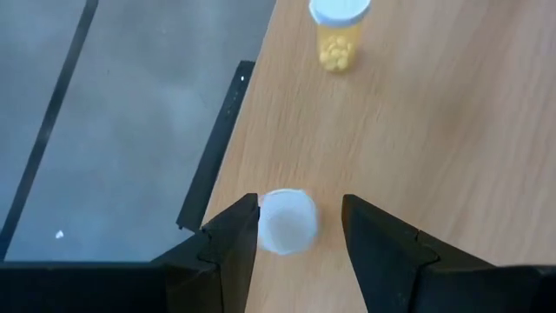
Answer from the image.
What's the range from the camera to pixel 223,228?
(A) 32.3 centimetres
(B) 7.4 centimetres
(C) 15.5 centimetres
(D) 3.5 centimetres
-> (B) 7.4 centimetres
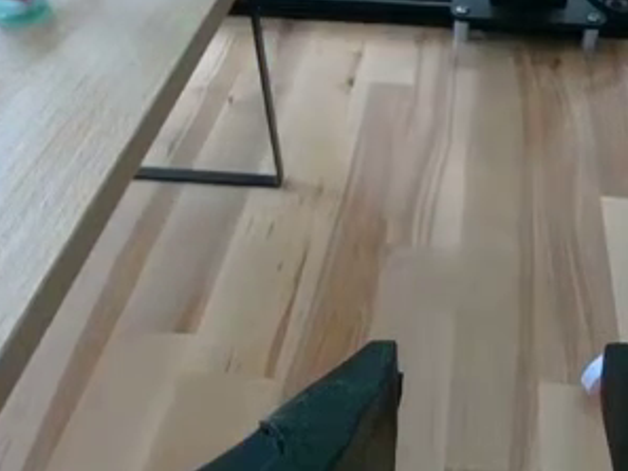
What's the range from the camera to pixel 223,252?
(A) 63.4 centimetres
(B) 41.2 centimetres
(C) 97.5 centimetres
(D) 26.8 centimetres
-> (B) 41.2 centimetres
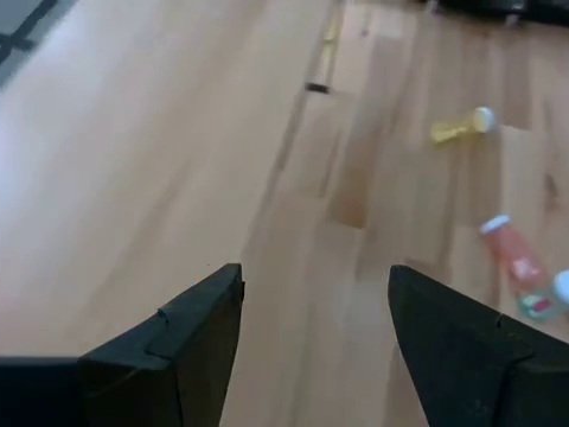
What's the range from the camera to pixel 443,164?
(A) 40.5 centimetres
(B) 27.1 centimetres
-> (A) 40.5 centimetres
